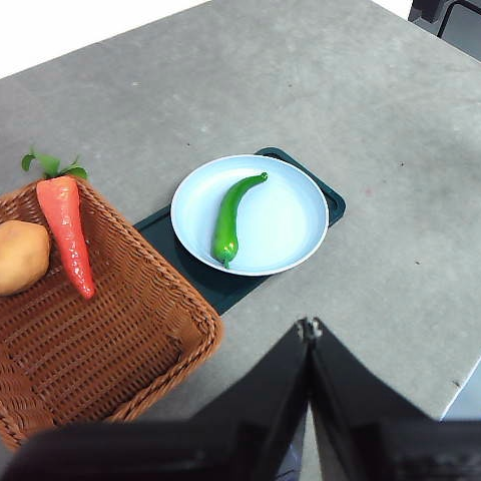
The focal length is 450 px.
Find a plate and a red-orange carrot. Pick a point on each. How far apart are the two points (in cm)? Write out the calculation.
Plate: pixel (283, 214), depth ≈ 62.0 cm
Red-orange carrot: pixel (57, 194), depth ≈ 49.3 cm
Offset in the image plane ≈ 23.5 cm
Depth offset = 62.0 − 49.3 = 12.7 cm
Straight-line distance = √(offset in the image plane² + depth offset²) = √(23.5² + 12.7²) = 26.7 cm
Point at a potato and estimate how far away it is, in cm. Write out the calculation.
Pixel: (15, 251)
Opposite edges: (15, 220), (15, 293)
Size in pixels = 293 − 220 = 73 px
True size ≈ 7.5 cm
Depth = focal length × true size ÷ size in pixels = 450 × 7.5 ÷ 73 = 46.2 cm
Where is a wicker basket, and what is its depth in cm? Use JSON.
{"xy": [68, 358], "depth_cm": 45.8}
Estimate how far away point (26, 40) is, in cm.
68.3
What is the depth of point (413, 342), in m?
0.541
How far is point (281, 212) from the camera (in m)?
0.622
